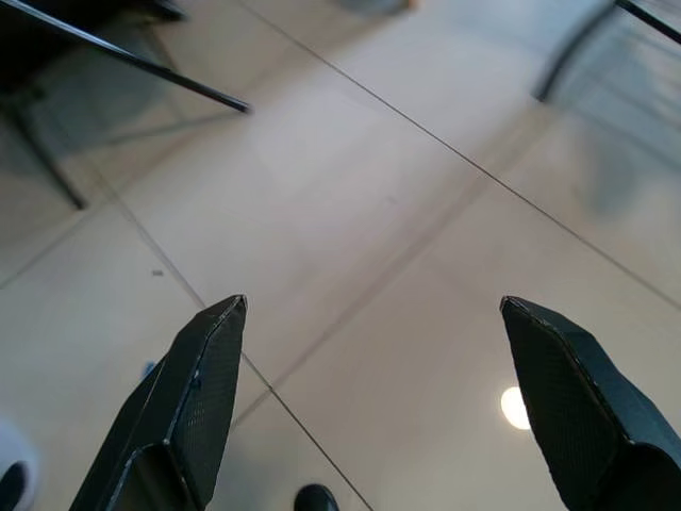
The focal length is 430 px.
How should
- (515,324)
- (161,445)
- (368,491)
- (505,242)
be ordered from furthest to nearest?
(505,242) → (368,491) → (515,324) → (161,445)

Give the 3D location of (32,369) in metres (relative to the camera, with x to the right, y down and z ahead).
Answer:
(-0.616, 0.238, 0.860)

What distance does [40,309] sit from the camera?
2.983 feet

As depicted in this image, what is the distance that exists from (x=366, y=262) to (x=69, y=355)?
2.055 ft

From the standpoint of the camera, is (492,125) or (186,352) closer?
(186,352)

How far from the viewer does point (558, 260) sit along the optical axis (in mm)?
858

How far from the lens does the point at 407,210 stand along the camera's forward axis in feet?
3.08

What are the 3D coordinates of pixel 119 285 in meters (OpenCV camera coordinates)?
(-0.474, 0.075, 0.922)

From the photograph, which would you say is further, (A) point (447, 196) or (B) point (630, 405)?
(A) point (447, 196)

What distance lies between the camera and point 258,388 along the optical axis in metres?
0.81

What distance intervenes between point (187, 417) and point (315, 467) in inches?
29.86

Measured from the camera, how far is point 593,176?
0.92 m

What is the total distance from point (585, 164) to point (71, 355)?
114.4 cm

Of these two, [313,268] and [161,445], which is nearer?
[161,445]

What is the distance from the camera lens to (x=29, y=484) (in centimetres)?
78.1

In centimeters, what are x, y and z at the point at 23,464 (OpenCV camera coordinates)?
(-58.3, 39.3, 79.6)

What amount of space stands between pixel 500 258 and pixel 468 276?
77 millimetres

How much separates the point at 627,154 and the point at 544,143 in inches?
6.64

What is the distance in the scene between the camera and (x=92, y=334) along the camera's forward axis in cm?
87.8

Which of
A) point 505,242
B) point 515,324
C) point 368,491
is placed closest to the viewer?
point 515,324

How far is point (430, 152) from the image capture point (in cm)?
100.2

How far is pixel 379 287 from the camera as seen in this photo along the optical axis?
0.87m

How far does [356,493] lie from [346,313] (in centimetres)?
31.2
